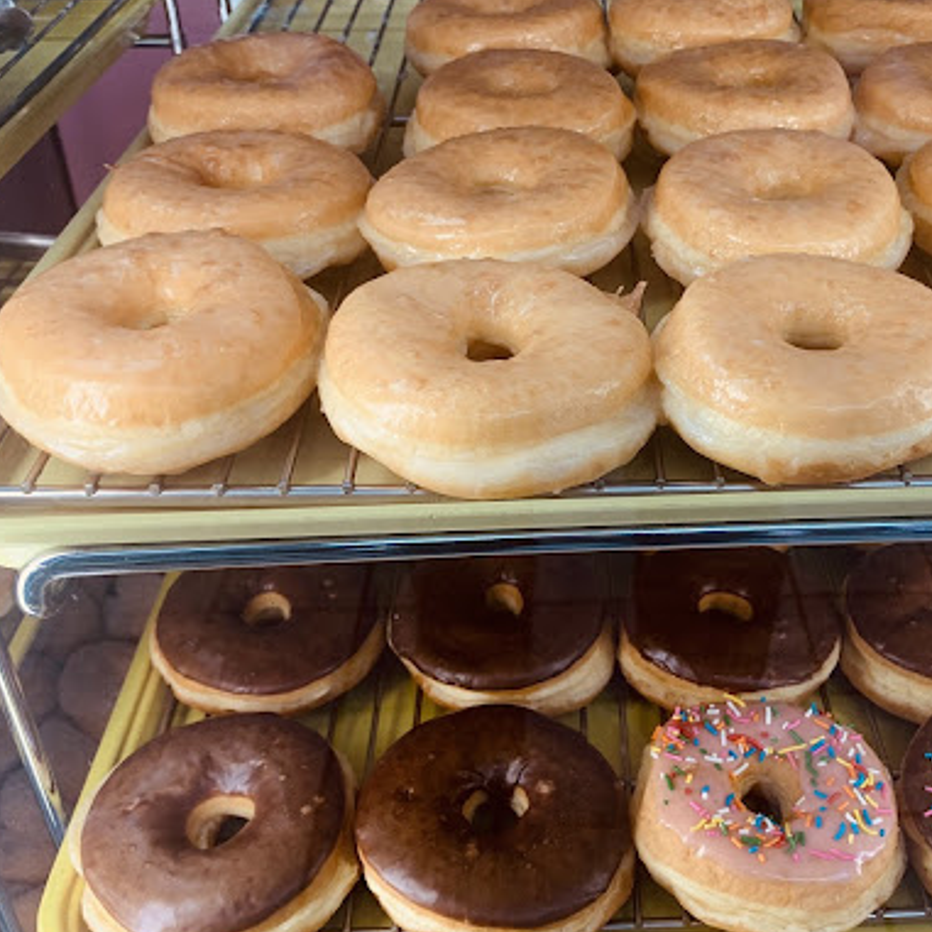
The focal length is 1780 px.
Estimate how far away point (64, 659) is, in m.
0.75
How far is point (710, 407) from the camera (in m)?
0.52
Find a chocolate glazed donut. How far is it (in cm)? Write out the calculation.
Position in the image: (216, 845)
Edges: (86, 920), (348, 771)
Span in pixels = √((348 − 86)² + (920 − 771)²) = 301 px
Physical span ≈ 9.7 cm
Depth = focal length × physical span ÷ span in pixels = 1780 × 9.7 ÷ 301 = 57.4 cm
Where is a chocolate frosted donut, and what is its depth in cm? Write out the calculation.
Position in the image: (497, 832)
Edges: (360, 796), (629, 869)
Span in pixels = √((629 − 360)² + (869 − 796)²) = 279 px
Physical span ≈ 9.1 cm
Depth = focal length × physical span ÷ span in pixels = 1780 × 9.1 ÷ 279 = 58.1 cm
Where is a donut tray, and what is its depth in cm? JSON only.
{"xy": [656, 483], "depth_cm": 52.2}
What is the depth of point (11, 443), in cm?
52.7
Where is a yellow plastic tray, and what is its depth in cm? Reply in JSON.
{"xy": [656, 906], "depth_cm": 59.2}
